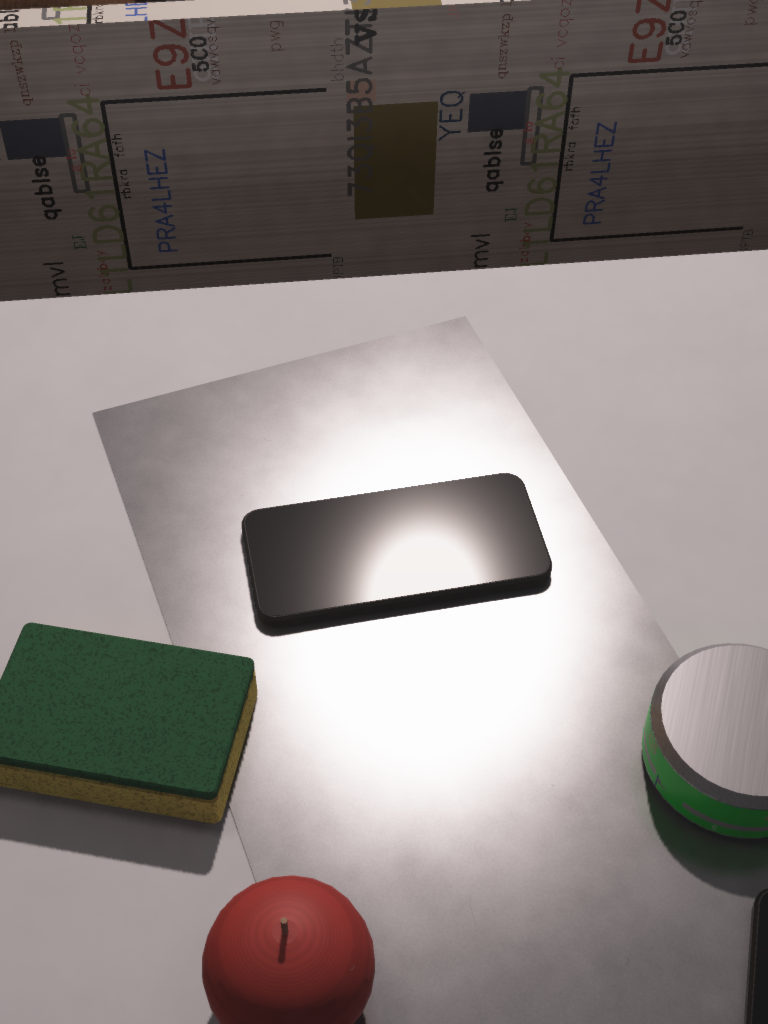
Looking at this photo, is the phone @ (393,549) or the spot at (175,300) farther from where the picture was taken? The spot at (175,300)
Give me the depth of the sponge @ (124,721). About 0.617 meters
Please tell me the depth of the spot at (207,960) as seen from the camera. About 0.530 meters
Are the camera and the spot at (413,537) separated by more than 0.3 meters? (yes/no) Yes
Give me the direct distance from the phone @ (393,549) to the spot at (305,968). About 0.246 meters
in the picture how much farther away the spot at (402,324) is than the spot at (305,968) About 0.314 meters
